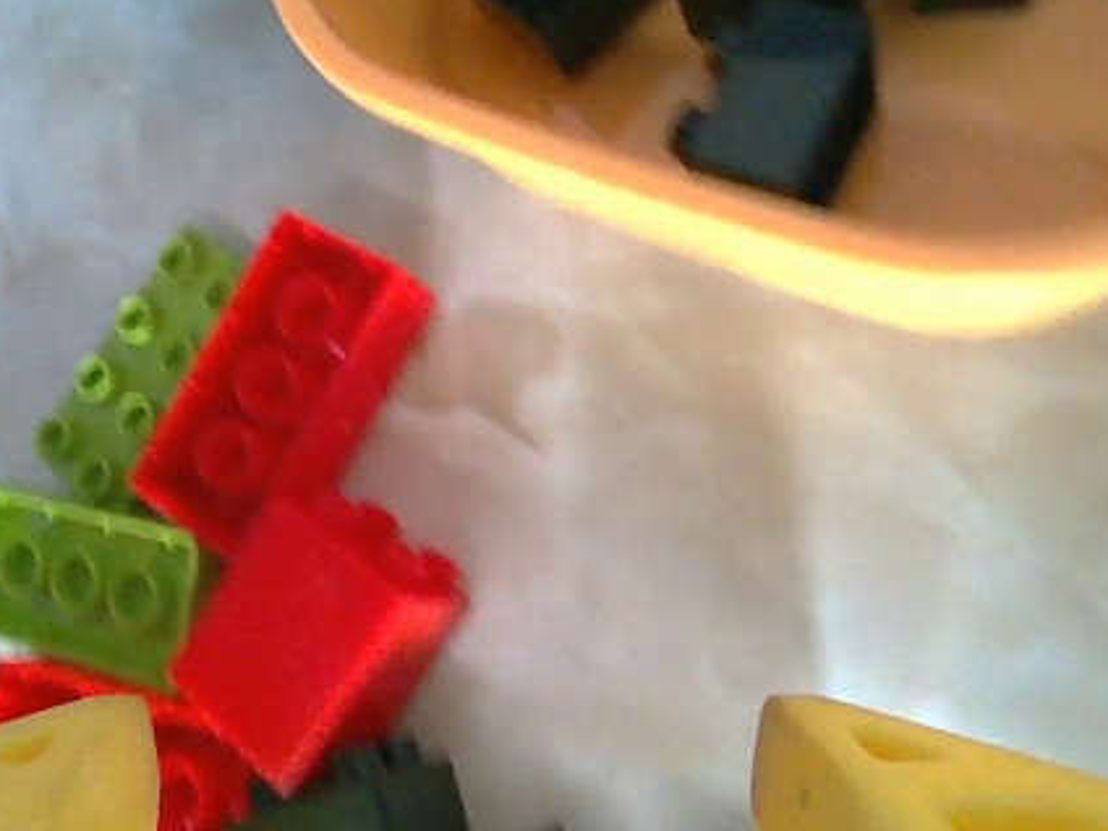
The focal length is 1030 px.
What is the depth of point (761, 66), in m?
0.163
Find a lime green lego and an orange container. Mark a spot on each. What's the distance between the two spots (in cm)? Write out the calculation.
Lime green lego: pixel (92, 440), depth ≈ 22.7 cm
Orange container: pixel (1072, 152), depth ≈ 17.2 cm
Gap across the image ≈ 19.1 cm
Depth gap = 22.7 - 17.2 = 5.5 cm
Distance = √(gap across the image² + depth gap²) = √(19.1² + 5.5²) = 19.9 cm
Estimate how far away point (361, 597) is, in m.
0.172
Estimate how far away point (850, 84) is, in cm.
15.9
